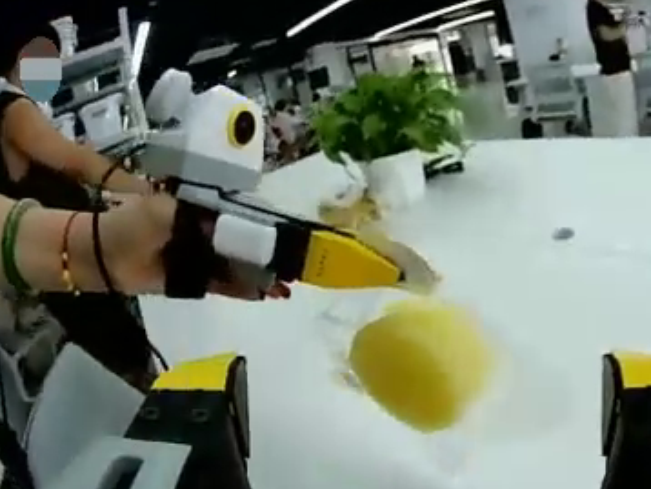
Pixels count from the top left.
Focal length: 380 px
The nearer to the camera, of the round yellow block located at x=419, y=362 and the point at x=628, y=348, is the round yellow block located at x=419, y=362.
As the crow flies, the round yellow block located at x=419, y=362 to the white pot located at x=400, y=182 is 72 centimeters.
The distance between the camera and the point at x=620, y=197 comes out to 54 centimeters.
